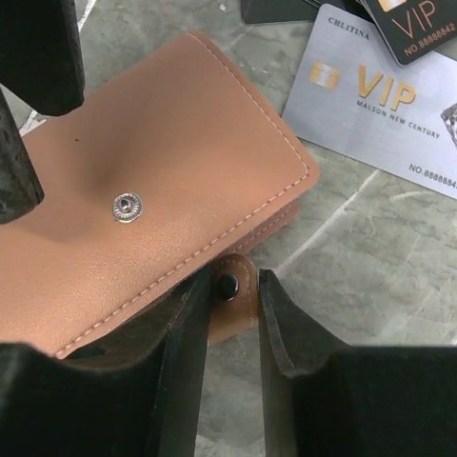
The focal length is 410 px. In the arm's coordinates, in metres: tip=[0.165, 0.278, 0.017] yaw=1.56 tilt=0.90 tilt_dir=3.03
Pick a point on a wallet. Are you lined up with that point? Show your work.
Wallet: at (175, 154)
Going straight down, the gripper lands at: (233, 278)
Error right in the picture ~ -0.019 m
Error up in the picture ~ 0.039 m
Picture right, in the arm's axes = (cos(yaw), sin(yaw)) = (cos(1.56), sin(1.56)) = (0.011, 1.000)
Picture up, in the arm's axes = (-sin(yaw), cos(yaw)) = (-1.000, 0.011)
Move = error right * picture right + error up * picture up = -0.019 * (0.011, 1.000) + 0.039 * (-1.000, 0.011) = (-0.039, -0.019) m
New position = tip + move = (0.165, 0.278) + (-0.039, -0.019) = (0.126, 0.259) m
Length of the move = sqrt((-0.039)**2 + (-0.019)**2) = 0.043 m
Lined up (within 0.02 m)? 0.043 >= 0.02, so no
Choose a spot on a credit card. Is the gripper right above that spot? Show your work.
Credit card: at (403, 118)
Going straight down, the gripper lands at: (233, 278)
Error right in the picture ~ 0.071 m
Error up in the picture ~ 0.064 m
Picture right, in the arm's axes = (cos(yaw), sin(yaw)) = (cos(1.56), sin(1.56)) = (0.011, 1.000)
Picture up, in the arm's axes = (-sin(yaw), cos(yaw)) = (-1.000, 0.011)
Move = error right * picture right + error up * picture up = 0.071 * (0.011, 1.000) + 0.064 * (-1.000, 0.011) = (-0.063, 0.072) m
New position = tip + move = (0.165, 0.278) + (-0.063, 0.072) = (0.102, 0.350) m
Length of the move = sqrt((-0.063)**2 + 0.072**2) = 0.096 m
Lined up (within 0.02 m)? 0.096 >= 0.02, so no
